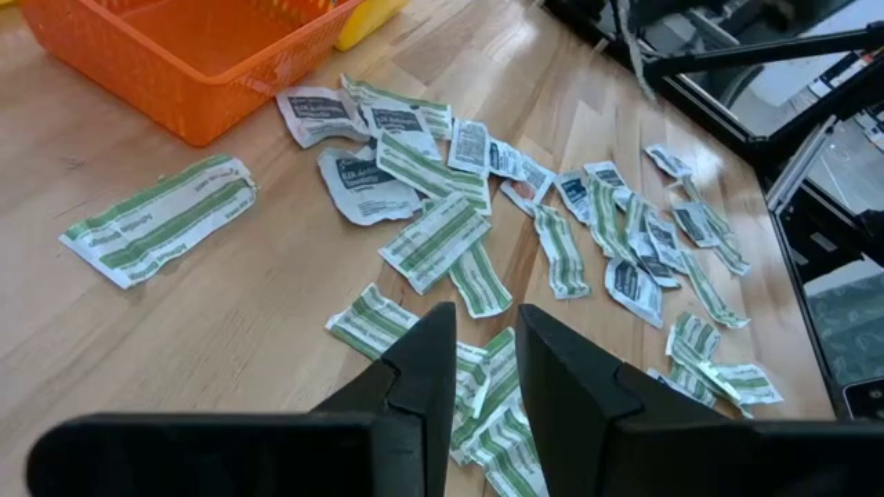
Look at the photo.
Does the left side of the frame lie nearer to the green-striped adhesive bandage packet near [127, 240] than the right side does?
yes
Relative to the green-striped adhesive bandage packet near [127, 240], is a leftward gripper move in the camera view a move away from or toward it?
toward
